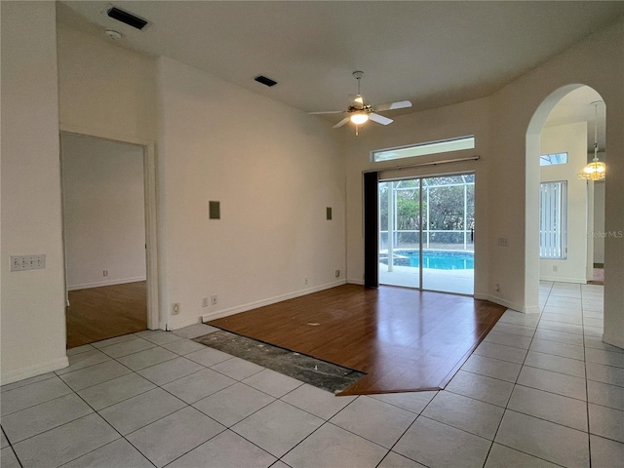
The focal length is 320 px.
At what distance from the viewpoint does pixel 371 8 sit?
2.99 m

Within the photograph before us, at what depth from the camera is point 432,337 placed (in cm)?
365

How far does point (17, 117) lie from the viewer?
2.71 meters

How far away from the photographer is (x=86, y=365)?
3.02 m

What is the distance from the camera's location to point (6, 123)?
2.65 meters

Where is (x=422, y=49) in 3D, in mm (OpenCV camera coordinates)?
(1295, -2162, 3734)

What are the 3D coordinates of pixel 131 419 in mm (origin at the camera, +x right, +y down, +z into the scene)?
(-1223, 1256, 2158)

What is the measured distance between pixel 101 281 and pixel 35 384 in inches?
188

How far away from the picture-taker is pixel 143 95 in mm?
3930

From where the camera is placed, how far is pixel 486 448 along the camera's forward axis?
186 centimetres

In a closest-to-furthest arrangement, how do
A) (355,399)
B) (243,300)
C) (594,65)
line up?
(355,399) → (594,65) → (243,300)

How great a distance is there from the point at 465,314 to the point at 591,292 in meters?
3.27

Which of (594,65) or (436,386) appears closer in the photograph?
(436,386)

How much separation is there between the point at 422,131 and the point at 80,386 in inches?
240

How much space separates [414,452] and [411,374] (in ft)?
3.19

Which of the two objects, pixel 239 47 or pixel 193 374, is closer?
pixel 193 374

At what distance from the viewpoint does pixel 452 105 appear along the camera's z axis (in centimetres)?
564

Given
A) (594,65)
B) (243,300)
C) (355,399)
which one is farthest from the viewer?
(243,300)

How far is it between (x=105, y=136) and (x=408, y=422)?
13.4ft

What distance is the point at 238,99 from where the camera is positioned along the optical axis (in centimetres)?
477

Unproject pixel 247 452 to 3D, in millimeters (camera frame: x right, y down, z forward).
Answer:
(-374, 1263, 1841)

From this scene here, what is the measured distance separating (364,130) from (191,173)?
12.9ft

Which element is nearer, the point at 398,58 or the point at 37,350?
the point at 37,350
